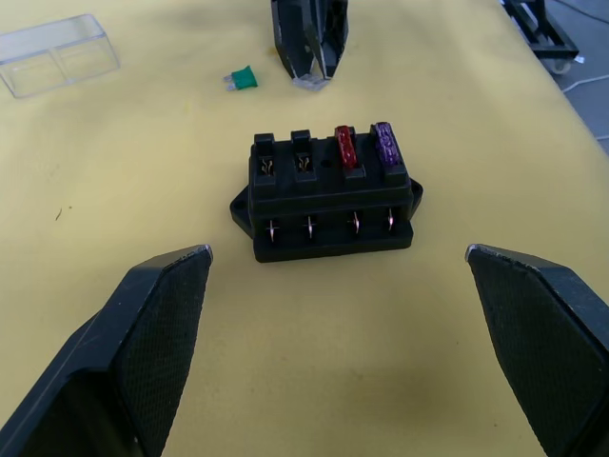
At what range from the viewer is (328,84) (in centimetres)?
22.0

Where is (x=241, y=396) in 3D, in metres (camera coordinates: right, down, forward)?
(-0.020, 0.054, 0.116)

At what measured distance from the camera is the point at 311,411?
4.46 inches

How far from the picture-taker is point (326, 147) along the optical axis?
15.0cm

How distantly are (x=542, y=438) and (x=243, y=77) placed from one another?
212 millimetres

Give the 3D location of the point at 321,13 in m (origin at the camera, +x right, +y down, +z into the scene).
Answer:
(0.009, -0.115, 0.202)

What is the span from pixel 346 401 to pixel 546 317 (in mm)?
67

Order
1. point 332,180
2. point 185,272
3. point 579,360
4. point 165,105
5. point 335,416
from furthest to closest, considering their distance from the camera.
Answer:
1. point 165,105
2. point 332,180
3. point 335,416
4. point 185,272
5. point 579,360

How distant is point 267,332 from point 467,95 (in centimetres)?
17.4

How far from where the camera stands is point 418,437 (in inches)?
3.97

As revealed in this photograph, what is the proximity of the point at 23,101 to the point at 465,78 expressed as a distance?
26.2 centimetres

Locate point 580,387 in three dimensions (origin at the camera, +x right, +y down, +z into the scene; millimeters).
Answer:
(46, 27, 61)

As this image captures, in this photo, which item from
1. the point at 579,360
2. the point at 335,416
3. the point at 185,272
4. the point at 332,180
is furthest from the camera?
the point at 332,180

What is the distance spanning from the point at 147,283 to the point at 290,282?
80 mm

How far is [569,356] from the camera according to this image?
0.209 ft

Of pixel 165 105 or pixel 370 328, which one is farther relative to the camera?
pixel 165 105

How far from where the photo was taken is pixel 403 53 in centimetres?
24.0

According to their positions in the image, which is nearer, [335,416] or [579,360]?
[579,360]

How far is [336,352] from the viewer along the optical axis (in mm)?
125

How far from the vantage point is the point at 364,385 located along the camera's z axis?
4.58 inches

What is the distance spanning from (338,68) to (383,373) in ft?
0.600

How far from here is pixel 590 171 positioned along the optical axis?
17.4 cm

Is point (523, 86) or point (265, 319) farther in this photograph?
point (523, 86)
